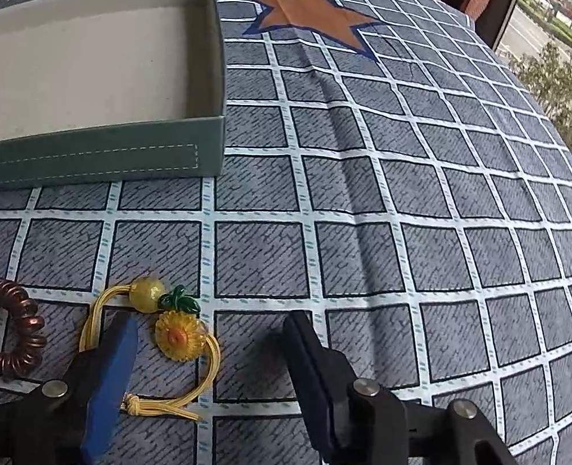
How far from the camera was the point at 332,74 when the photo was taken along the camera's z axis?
0.226 m

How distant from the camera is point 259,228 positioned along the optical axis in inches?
6.02

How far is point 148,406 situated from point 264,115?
0.518 feet

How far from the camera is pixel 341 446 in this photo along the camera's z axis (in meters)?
0.068

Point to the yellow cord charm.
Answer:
[177, 339]

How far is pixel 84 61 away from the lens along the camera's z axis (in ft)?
0.654

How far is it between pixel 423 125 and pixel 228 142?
13.2cm

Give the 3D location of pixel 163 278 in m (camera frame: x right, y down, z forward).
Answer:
(-0.048, 0.019, 0.133)

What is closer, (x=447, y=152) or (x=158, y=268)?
(x=158, y=268)

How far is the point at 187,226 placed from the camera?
0.147m

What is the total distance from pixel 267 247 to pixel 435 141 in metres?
0.140

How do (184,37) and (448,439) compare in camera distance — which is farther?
(184,37)

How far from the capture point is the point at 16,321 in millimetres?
99

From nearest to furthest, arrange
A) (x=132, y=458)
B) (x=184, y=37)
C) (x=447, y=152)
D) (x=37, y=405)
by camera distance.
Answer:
(x=37, y=405) < (x=132, y=458) < (x=447, y=152) < (x=184, y=37)

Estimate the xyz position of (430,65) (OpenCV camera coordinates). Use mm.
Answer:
(132, -140, 265)

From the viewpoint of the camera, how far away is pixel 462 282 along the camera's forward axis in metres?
0.158

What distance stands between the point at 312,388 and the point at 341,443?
20mm

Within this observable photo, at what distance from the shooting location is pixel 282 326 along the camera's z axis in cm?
12.2
